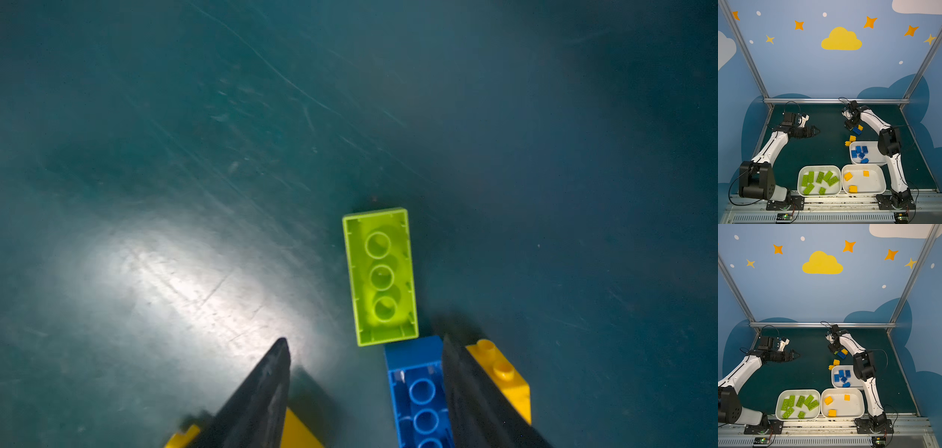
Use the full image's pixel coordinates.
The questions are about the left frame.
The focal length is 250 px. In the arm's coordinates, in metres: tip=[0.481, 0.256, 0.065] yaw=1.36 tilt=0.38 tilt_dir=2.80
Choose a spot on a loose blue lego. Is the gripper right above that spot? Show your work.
Loose blue lego: at (417, 395)
Spot straight below the gripper: (354, 310)
Gap right in the image ≈ 0.031 m
Gap up in the image ≈ -0.040 m
Image right, in the arm's axes = (cos(yaw), sin(yaw)) = (cos(1.36), sin(1.36)) = (0.209, 0.978)
Image up, in the arm's axes = (-sin(yaw), cos(yaw)) = (-0.978, 0.209)
Move = gap right × image right + gap up × image up = 0.031 × (0.209, 0.978) + (-0.040) × (-0.978, 0.209) = (0.046, 0.022) m
New position = tip + move = (0.481, 0.256) + (0.046, 0.022) = (0.527, 0.278) m
Distance to move = √(0.046² + 0.022²) = 0.051 m
Lined up (within 0.02 m)? 0.051 ≥ 0.02, so no
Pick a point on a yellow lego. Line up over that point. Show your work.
Yellow lego: at (505, 372)
Spot straight below the gripper: (354, 310)
Gap right in the image ≈ 0.071 m
Gap up in the image ≈ -0.026 m
Image right, in the arm's axes = (cos(yaw), sin(yaw)) = (cos(1.36), sin(1.36)) = (0.209, 0.978)
Image up, in the arm's axes = (-sin(yaw), cos(yaw)) = (-0.978, 0.209)
Move = gap right × image right + gap up × image up = 0.071 × (0.209, 0.978) + (-0.026) × (-0.978, 0.209) = (0.040, 0.064) m
New position = tip + move = (0.481, 0.256) + (0.040, 0.064) = (0.521, 0.320) m
Distance to move = √(0.040² + 0.064²) = 0.075 m
Lined up to begin with (within 0.02 m)? 0.075 ≥ 0.02, so no
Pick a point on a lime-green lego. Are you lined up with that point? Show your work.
Lime-green lego: at (380, 277)
Spot straight below the gripper: (354, 310)
Gap right in the image ≈ 0.013 m
Gap up in the image ≈ 0.014 m
Image right, in the arm's axes = (cos(yaw), sin(yaw)) = (cos(1.36), sin(1.36)) = (0.209, 0.978)
Image up, in the arm's axes = (-sin(yaw), cos(yaw)) = (-0.978, 0.209)
Move = gap right × image right + gap up × image up = 0.013 × (0.209, 0.978) + 0.014 × (-0.978, 0.209) = (-0.011, 0.016) m
New position = tip + move = (0.481, 0.256) + (-0.011, 0.016) = (0.470, 0.272) m
Distance to move = √((-0.011)² + 0.016²) = 0.019 m
Lined up (within 0.02 m)? 0.019 < 0.02, so yes
